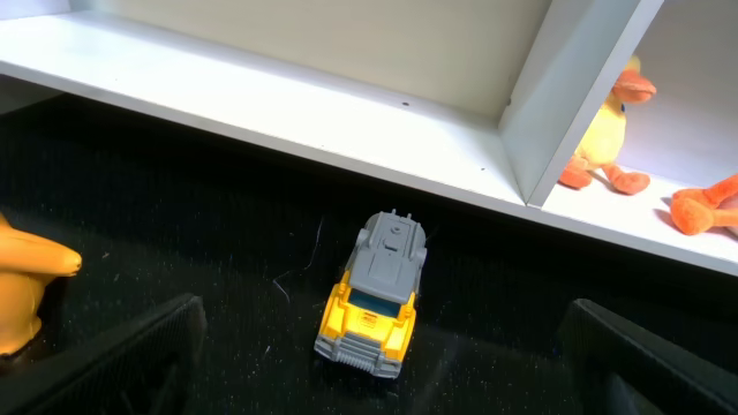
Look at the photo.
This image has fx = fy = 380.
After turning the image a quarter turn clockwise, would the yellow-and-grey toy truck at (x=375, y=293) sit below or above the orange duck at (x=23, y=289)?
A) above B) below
B)
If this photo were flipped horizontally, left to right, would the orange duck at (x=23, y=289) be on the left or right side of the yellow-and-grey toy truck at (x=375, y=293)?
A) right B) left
A)
